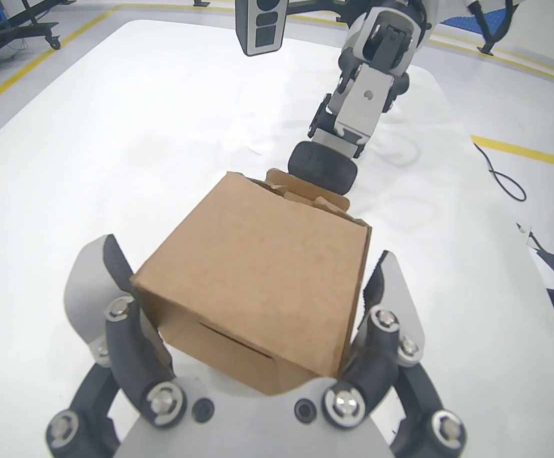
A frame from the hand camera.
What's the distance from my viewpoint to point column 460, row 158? 31.9 cm.
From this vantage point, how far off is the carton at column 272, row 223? 11.2 cm.
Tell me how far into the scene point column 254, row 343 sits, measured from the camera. 8.0 cm.
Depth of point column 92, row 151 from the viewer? 23.3 cm.
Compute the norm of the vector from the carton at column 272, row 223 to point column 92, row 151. 23.8 cm.
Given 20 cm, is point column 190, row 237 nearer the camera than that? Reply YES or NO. YES.
